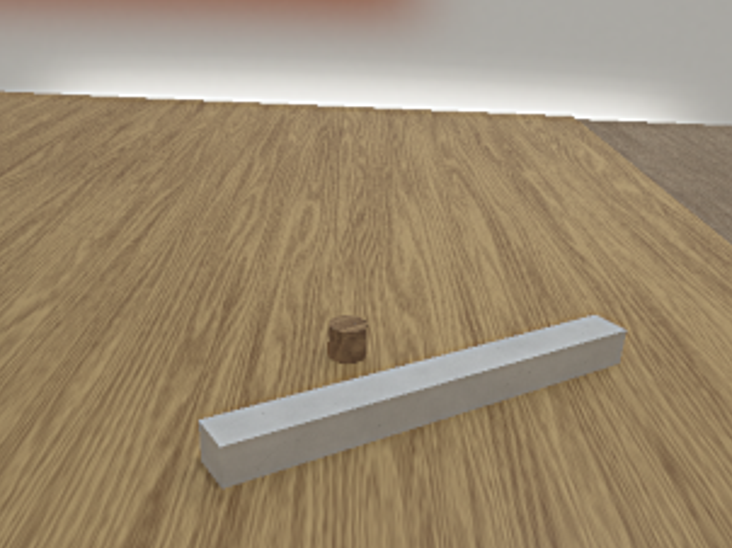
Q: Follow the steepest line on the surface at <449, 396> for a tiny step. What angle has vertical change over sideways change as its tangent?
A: 89 deg.
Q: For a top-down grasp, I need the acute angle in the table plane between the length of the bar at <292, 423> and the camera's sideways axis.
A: 32 deg.
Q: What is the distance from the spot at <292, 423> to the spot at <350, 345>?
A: 10.1 centimeters.
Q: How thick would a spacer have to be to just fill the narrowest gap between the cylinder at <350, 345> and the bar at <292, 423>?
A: 4.8 centimeters.
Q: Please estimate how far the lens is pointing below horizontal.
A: 21 deg.
